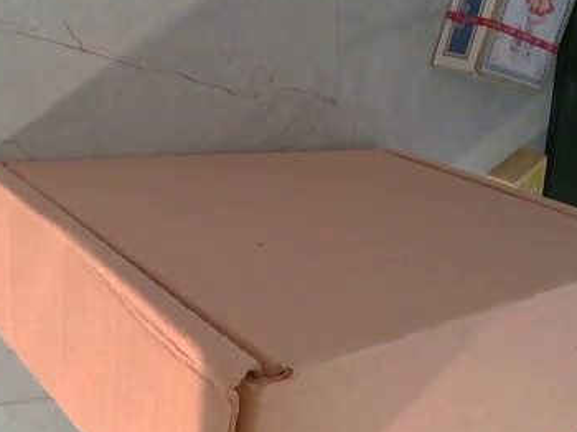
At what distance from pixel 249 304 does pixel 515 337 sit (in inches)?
2.20

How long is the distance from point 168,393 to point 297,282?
0.032m

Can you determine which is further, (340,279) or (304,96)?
(304,96)

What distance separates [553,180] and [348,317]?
0.292m

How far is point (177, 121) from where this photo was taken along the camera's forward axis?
0.602 ft

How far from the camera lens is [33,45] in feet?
0.483

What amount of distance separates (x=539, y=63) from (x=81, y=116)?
0.644ft

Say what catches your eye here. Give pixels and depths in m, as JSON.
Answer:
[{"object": "box", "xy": [340, 300], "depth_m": 0.114}]

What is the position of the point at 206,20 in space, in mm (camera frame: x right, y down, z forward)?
(-22, -53, 179)

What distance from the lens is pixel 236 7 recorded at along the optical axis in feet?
0.605

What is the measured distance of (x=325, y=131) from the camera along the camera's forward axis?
229 millimetres

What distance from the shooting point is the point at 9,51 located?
144 millimetres

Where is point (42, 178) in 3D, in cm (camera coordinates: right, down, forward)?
(-5.7, -0.9, 14.5)

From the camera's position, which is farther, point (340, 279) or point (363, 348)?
point (340, 279)

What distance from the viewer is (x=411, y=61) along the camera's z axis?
250mm

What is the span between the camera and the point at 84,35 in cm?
15.5

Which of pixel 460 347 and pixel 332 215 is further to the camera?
pixel 332 215

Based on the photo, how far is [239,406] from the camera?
0.088m
